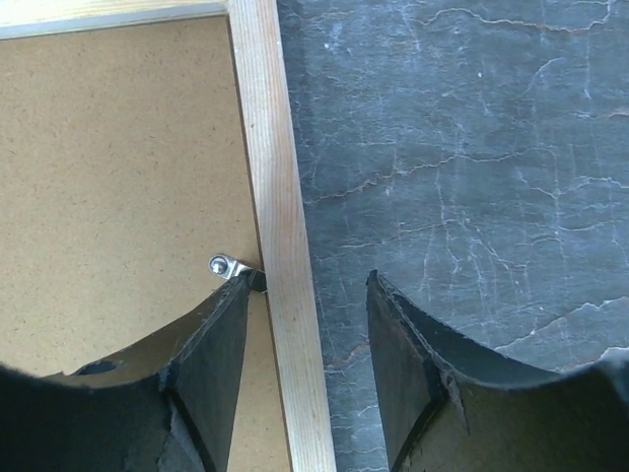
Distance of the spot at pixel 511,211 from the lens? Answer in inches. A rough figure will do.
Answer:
It's about 7 in away.
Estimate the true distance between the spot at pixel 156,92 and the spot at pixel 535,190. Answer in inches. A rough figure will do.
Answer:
My estimate is 6 in.
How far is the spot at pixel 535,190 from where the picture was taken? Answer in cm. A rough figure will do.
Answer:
Roughly 17 cm.
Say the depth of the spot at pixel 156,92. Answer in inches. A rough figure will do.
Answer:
6 in or so.
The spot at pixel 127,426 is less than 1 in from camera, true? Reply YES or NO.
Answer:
NO.
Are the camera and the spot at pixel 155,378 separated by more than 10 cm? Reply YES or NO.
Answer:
NO.
